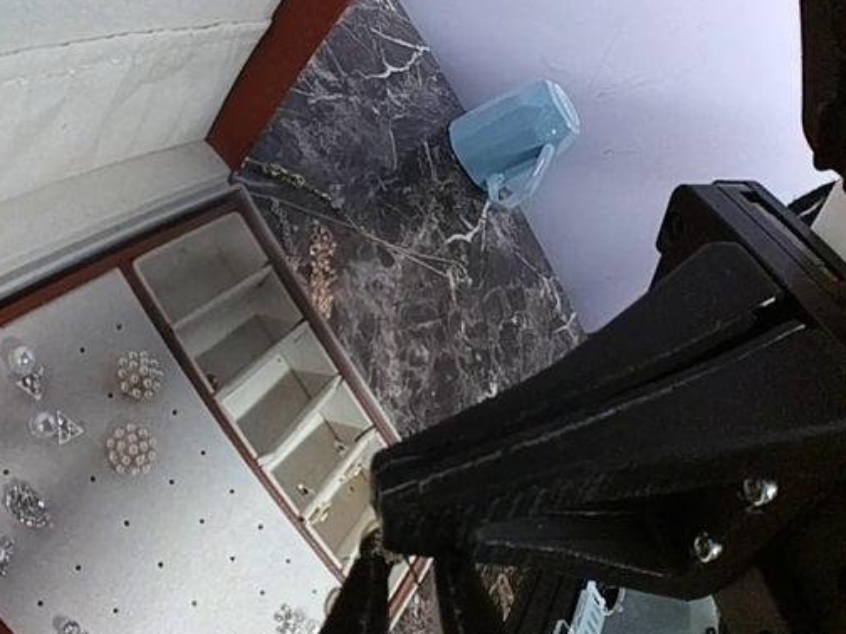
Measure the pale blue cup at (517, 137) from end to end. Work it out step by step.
Actual span ≈ 12.0 cm
Opposite edges: (468, 177), (567, 99)
Span in the image = √((567 - 468)² + (177 - 99)²) = 126 px
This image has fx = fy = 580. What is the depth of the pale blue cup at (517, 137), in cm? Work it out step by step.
Depth = focal length × actual span / span in the image = 580 × 12.0 / 126 = 55.2 cm
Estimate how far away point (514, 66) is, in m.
0.645
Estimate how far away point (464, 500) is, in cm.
8.1
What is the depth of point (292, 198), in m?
0.332
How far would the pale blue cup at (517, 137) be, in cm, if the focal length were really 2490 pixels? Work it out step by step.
Depth = focal length × actual span / span in the image = 2490 × 12.0 / 126 = 237.1 cm
